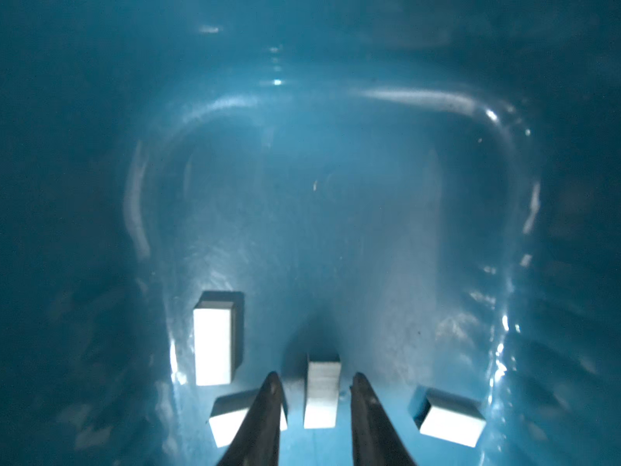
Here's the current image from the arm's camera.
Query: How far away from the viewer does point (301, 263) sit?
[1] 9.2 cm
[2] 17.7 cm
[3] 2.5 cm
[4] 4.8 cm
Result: 1
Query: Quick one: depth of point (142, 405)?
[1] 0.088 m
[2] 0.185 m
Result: 1
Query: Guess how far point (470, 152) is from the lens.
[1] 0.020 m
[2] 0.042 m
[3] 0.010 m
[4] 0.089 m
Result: 4
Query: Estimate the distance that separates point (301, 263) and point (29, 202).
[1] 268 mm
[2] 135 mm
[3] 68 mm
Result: 3
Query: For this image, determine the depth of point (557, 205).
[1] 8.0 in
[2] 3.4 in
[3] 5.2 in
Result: 2
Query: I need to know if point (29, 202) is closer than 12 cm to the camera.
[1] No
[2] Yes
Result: 2
